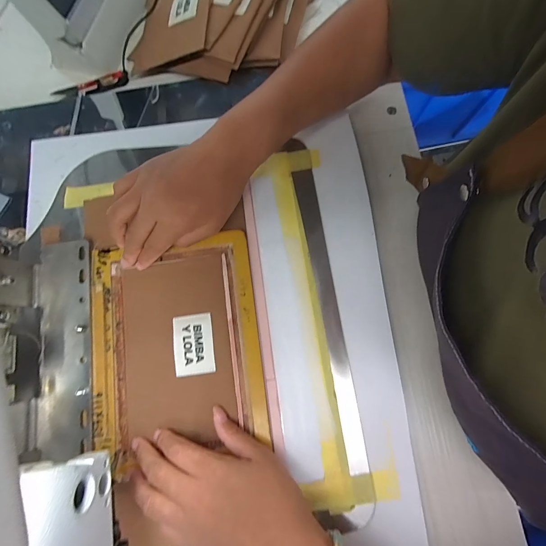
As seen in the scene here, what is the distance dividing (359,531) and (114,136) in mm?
491

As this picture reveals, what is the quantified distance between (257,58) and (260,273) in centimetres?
26.8

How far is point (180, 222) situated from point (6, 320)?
0.19 m

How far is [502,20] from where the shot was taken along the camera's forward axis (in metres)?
0.18

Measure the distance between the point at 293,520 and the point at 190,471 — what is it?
8.8 centimetres

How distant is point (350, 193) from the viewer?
31.7cm

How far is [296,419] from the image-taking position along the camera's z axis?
272 millimetres

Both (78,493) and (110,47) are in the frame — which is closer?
(78,493)

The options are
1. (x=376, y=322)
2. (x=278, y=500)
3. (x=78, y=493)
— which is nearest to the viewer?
(x=78, y=493)

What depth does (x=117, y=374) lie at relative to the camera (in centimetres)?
28.7

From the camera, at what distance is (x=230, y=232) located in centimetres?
30.6

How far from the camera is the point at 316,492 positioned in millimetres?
261

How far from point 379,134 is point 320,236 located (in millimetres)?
161

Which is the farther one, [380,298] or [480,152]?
[380,298]

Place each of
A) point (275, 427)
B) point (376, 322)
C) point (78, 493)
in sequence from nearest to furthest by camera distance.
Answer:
point (78, 493)
point (275, 427)
point (376, 322)

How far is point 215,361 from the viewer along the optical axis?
286 mm

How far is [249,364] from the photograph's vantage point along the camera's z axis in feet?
0.93

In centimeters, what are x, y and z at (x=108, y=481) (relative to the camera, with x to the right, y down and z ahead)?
(-11.5, 14.5, 19.6)

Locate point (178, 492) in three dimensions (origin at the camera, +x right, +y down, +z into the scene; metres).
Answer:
(-0.076, 0.175, 0.225)

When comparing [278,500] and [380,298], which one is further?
[380,298]

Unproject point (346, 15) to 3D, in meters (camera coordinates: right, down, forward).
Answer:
(0.070, -0.244, 0.267)

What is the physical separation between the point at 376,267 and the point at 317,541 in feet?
0.79

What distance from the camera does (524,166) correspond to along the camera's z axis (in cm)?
17.3
